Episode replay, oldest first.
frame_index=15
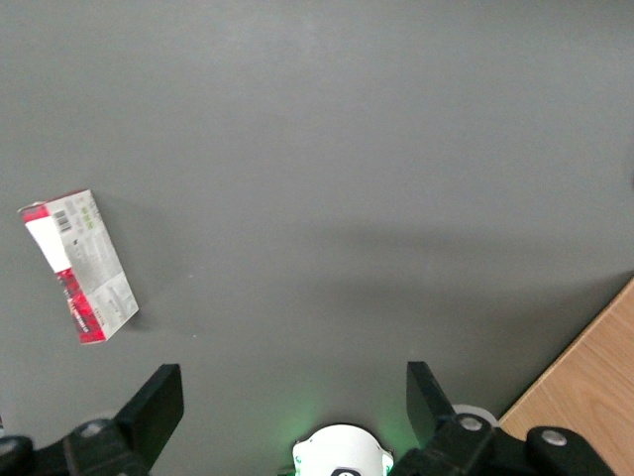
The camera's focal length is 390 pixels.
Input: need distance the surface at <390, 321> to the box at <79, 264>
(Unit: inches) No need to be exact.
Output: Approximately 19 inches.
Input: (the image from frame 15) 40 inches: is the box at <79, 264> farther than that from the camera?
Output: no
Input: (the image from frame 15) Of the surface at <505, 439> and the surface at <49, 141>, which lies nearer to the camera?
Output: It's the surface at <505, 439>.
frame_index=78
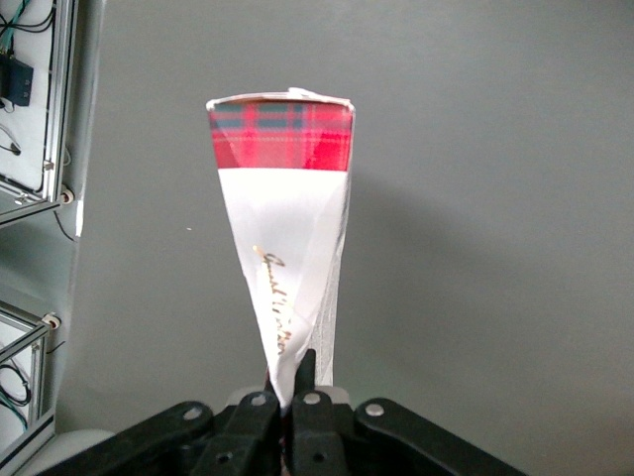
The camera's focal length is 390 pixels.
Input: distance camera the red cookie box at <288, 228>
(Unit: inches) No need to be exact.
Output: The depth is 5 inches.
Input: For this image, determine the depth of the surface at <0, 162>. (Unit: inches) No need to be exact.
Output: The surface at <0, 162> sits about 58 inches away.
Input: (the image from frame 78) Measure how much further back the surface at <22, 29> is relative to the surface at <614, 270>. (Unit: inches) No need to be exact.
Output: by 30 inches
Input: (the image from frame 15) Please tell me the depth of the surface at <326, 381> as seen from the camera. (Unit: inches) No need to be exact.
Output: Close to 27 inches.
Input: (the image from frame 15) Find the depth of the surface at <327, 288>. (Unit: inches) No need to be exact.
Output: It's 25 inches away.
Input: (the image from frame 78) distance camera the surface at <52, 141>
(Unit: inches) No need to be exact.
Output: About 55 inches from the camera.
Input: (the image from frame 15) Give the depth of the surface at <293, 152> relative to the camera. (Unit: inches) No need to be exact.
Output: The depth is 22 inches.
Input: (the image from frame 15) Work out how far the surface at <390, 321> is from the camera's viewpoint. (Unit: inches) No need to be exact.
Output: Roughly 25 inches from the viewpoint.
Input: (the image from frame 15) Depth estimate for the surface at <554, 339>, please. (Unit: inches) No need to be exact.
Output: That's 25 inches.
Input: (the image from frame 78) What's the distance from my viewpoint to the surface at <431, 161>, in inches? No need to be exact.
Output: About 20 inches from the camera.
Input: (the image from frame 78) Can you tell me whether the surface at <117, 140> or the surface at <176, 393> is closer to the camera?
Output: The surface at <117, 140> is closest.
